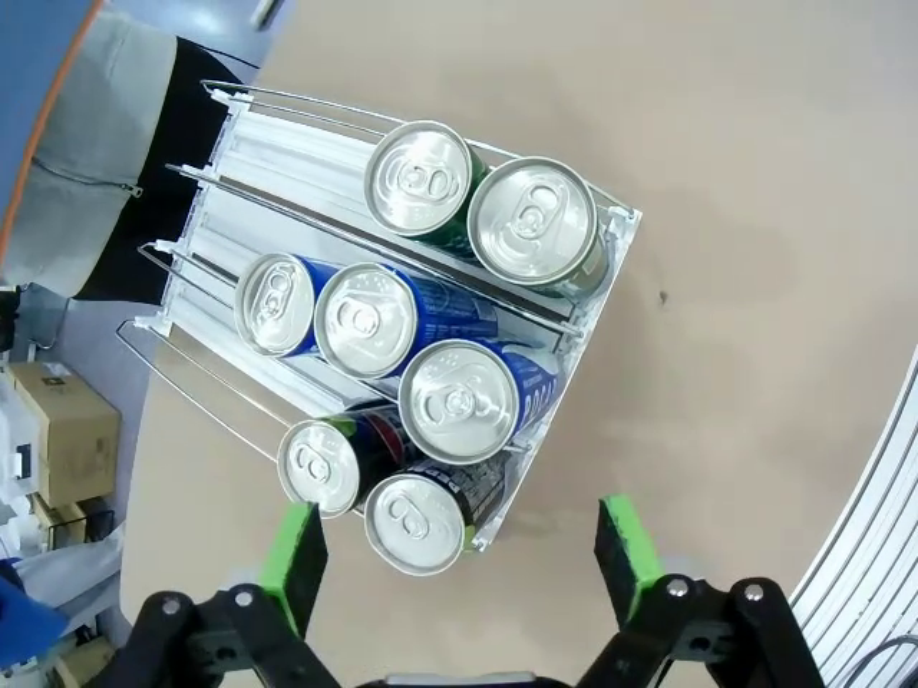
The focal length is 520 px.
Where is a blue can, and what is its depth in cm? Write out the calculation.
Pixel: (278, 287)
Edges: (268, 354), (292, 255)
Apparent span = √((292 − 268)² + (354 − 255)²) = 102 px
Actual span ≈ 5.0 cm
Distance from the camera = focal length × actual span / apparent span = 520 × 5.0 / 102 = 25.5 cm
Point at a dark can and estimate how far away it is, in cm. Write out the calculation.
Pixel: (333, 459)
Edges: (325, 417), (362, 499)
Apparent span = √((362 − 325)² + (499 − 417)²) = 90 px
Actual span ≈ 4.6 cm
Distance from the camera = focal length × actual span / apparent span = 520 × 4.6 / 90 = 26.6 cm
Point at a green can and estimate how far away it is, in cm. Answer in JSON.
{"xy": [422, 178], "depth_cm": 21.4}
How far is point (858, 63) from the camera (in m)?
0.254
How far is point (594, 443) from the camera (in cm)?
33.1
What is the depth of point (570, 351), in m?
0.329
